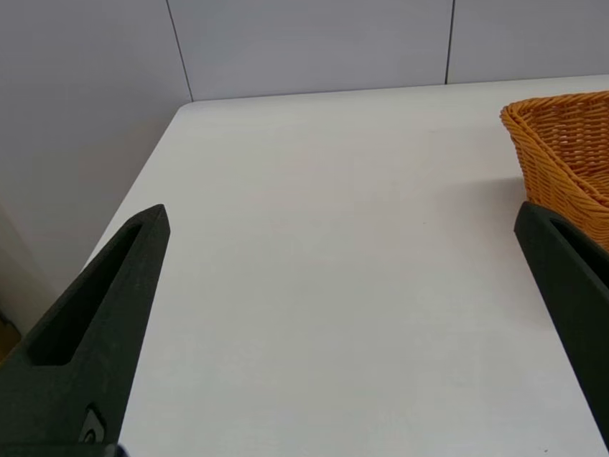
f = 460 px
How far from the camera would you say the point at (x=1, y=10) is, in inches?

Maybe 25.6 in.

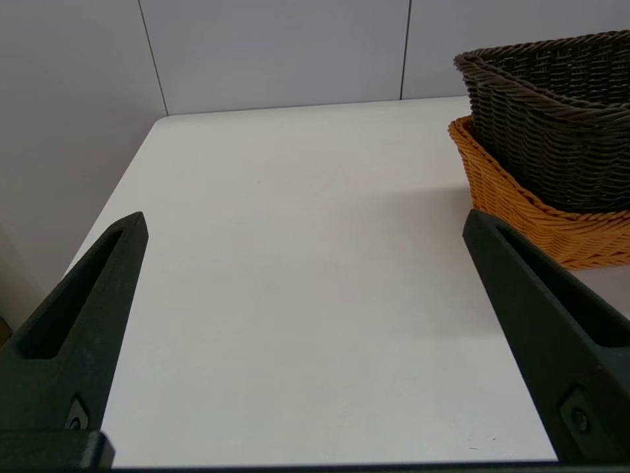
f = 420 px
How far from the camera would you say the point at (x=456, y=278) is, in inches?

Maybe 15.8 in.

